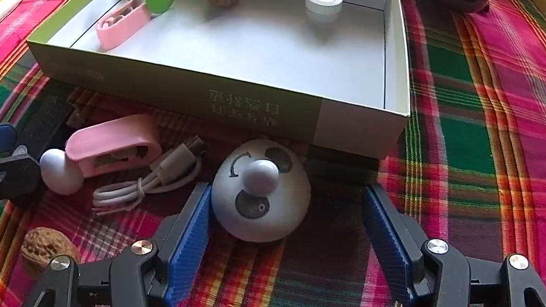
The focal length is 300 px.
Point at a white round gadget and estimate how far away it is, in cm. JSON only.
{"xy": [260, 189], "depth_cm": 10.7}
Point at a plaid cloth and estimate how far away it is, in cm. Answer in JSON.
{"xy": [505, 159], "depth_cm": 14.5}
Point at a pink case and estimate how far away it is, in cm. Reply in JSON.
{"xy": [124, 143], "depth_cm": 11.7}
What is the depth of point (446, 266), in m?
0.06
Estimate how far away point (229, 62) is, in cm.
18.2
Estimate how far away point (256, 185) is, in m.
0.11
